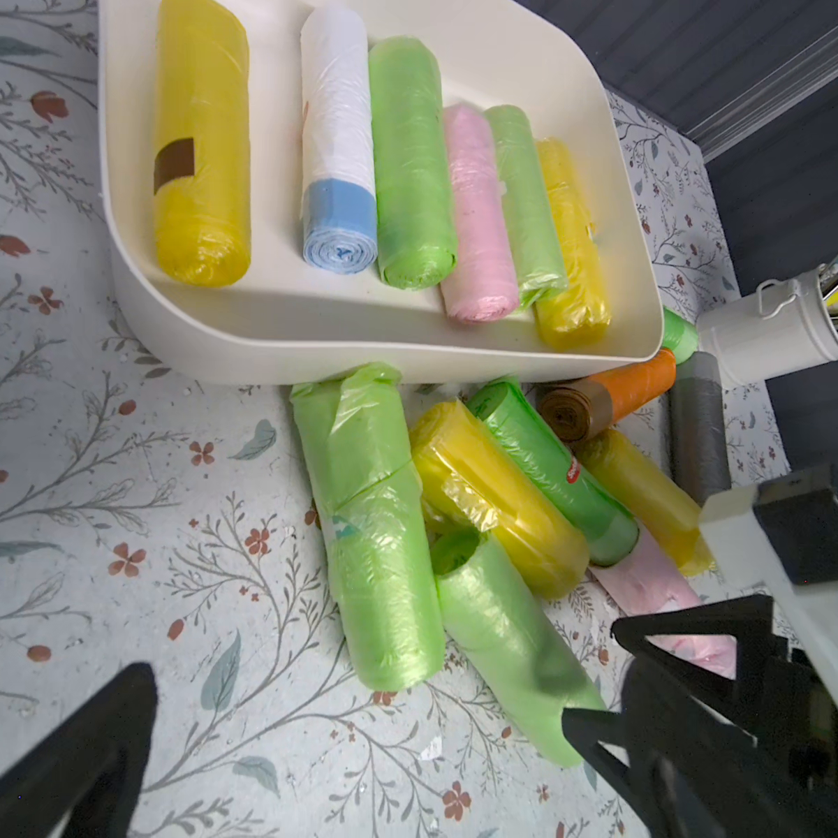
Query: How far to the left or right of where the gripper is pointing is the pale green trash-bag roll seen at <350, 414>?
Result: Just about 1.7 centimeters to the left.
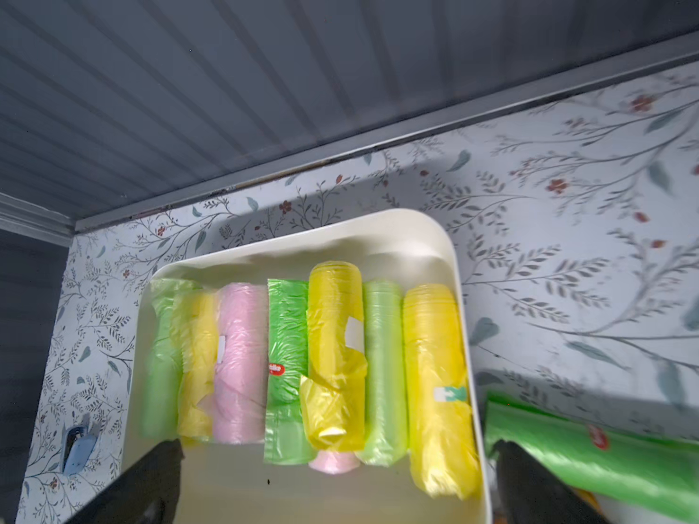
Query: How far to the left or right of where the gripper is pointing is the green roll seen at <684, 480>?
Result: Just about 21.5 centimeters to the right.
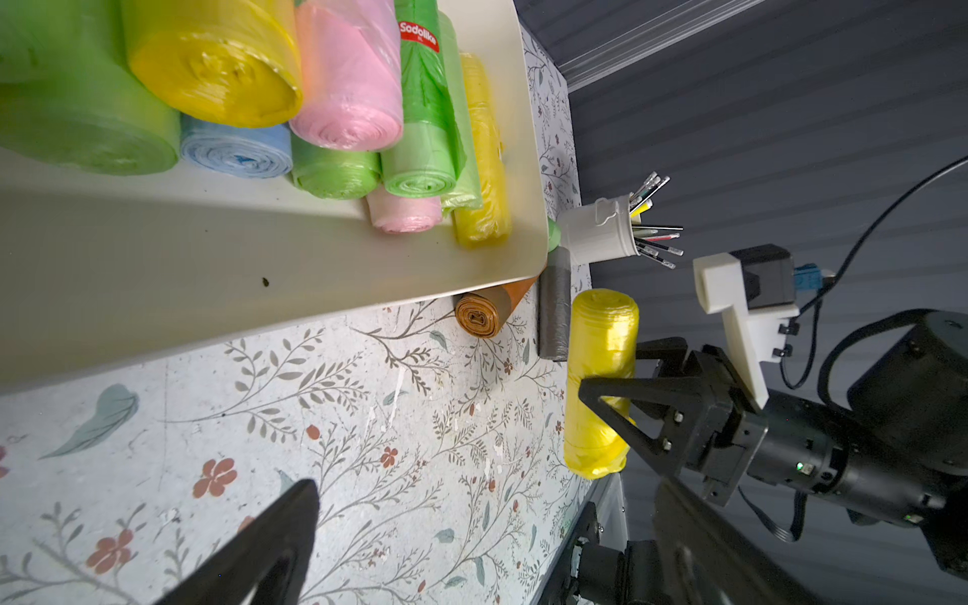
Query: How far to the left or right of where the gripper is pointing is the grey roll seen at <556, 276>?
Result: Just about 9.9 centimeters to the right.
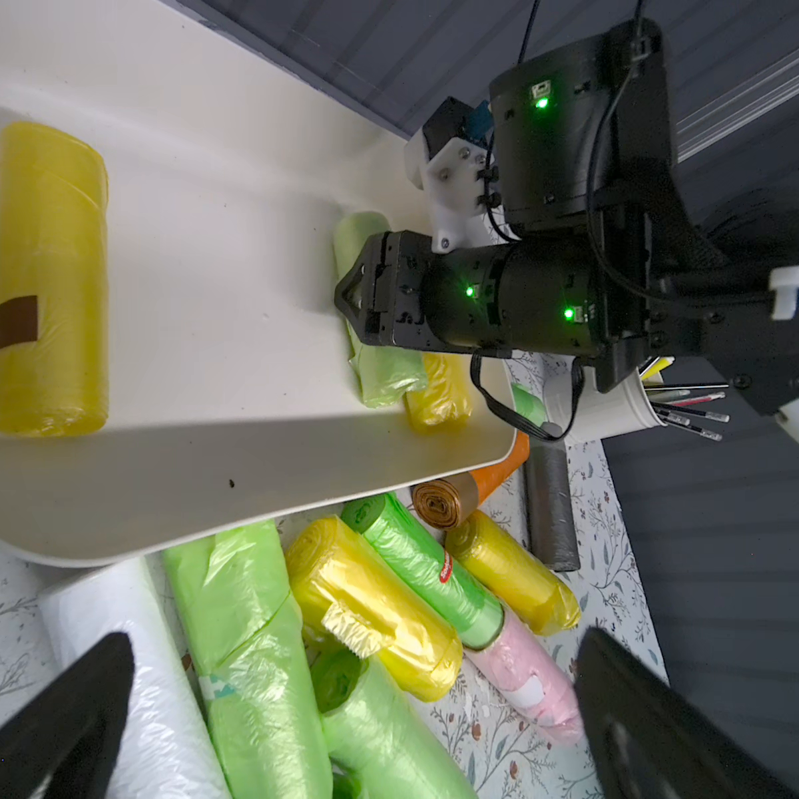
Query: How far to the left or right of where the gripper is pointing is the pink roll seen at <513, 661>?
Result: Just about 12.1 centimeters to the right.
